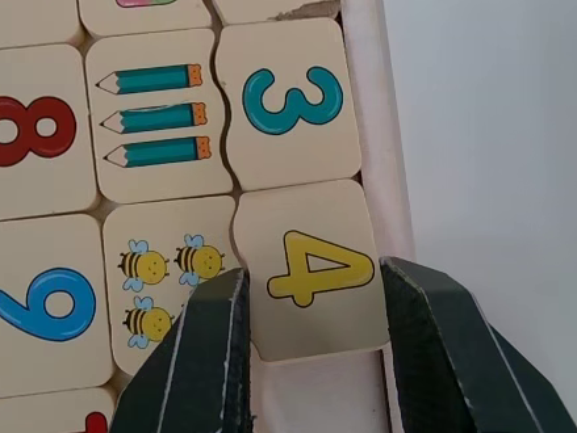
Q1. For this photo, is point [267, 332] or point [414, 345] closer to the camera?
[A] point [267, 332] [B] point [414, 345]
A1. B

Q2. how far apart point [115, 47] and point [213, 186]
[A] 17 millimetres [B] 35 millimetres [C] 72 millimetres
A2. B

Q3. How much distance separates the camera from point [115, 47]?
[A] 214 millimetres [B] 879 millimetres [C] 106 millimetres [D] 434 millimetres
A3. C

